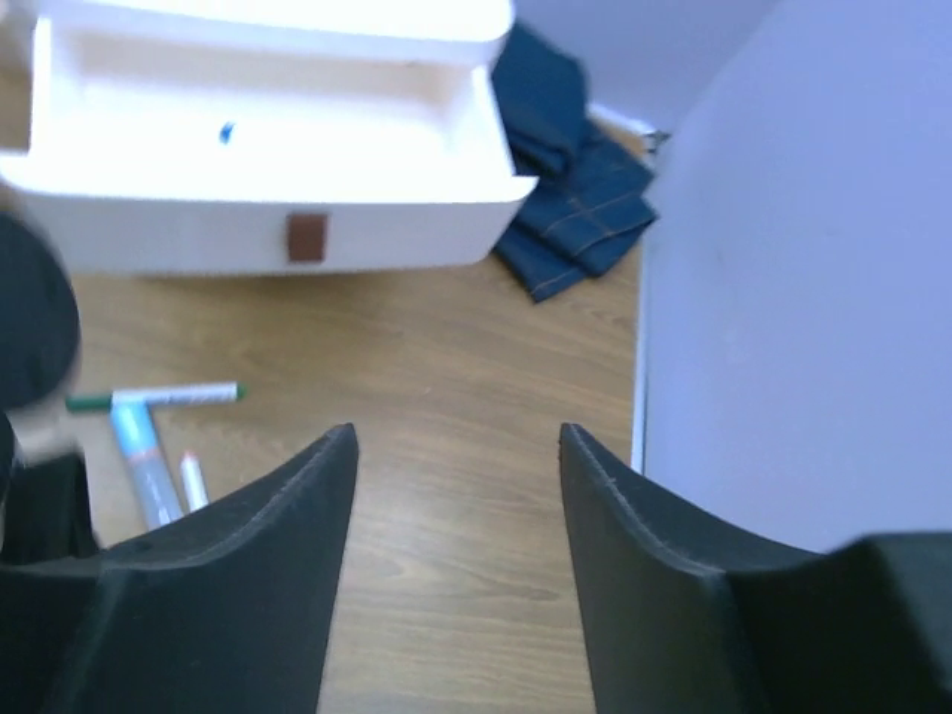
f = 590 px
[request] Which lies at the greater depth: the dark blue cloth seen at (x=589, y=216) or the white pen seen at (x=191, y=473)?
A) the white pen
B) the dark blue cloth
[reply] B
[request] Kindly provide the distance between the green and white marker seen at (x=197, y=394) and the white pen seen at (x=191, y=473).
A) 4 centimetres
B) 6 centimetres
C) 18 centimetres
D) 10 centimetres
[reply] B
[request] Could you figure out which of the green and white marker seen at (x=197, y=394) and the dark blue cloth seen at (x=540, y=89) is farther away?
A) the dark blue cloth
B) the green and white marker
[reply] A
